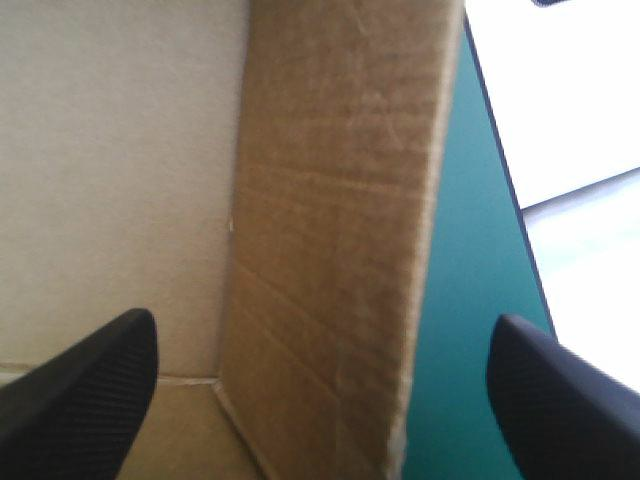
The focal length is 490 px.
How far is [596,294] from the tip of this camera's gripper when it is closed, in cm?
30.3

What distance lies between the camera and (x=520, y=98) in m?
0.356

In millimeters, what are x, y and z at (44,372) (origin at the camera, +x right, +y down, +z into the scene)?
(-48, 27, 88)

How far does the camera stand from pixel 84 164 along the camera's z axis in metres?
0.181

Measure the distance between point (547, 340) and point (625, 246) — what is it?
300 mm

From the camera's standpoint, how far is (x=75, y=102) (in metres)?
0.178

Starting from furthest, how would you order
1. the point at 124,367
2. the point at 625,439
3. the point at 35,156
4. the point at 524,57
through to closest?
the point at 524,57 > the point at 35,156 > the point at 124,367 > the point at 625,439

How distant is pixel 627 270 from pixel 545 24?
18.4 cm

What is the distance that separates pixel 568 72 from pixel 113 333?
1.186ft

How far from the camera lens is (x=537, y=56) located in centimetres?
35.5

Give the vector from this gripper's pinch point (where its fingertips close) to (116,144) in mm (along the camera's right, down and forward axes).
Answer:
(-75, -59, 60)

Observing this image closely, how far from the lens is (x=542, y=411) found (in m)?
0.097

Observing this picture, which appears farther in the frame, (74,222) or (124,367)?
(74,222)

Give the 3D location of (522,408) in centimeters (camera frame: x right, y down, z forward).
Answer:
(4.3, 4.0, 10.5)

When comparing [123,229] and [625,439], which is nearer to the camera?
[625,439]

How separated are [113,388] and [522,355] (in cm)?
8.3

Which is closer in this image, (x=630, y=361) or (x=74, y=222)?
(x=74, y=222)

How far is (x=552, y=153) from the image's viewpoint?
1.191ft

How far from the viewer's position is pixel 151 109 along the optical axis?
18.3cm

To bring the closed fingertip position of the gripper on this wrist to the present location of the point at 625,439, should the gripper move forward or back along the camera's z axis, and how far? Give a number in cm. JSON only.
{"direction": "back", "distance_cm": 5.0}

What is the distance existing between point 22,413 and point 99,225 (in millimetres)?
119

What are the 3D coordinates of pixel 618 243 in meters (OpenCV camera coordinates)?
(0.212, 0.019, 0.352)

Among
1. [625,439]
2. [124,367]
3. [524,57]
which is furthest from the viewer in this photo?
[524,57]

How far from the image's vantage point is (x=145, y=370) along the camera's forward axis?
0.114 meters

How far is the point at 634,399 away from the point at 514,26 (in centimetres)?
32.4

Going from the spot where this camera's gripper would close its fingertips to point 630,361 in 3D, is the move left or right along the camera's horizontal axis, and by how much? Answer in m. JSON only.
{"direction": "right", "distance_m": 0.224}

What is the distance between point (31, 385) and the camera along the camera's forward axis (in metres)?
0.083
